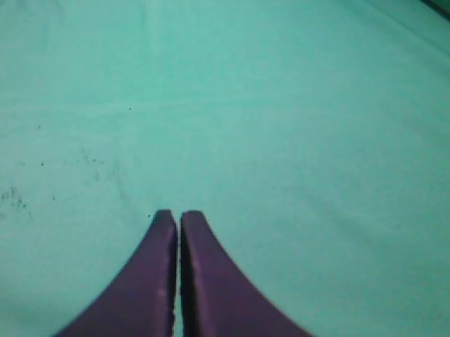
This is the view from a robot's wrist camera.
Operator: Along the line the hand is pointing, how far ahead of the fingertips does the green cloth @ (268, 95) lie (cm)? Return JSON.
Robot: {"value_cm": 25.5}
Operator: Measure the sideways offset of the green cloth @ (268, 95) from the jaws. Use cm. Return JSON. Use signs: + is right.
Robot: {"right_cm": 9.1}
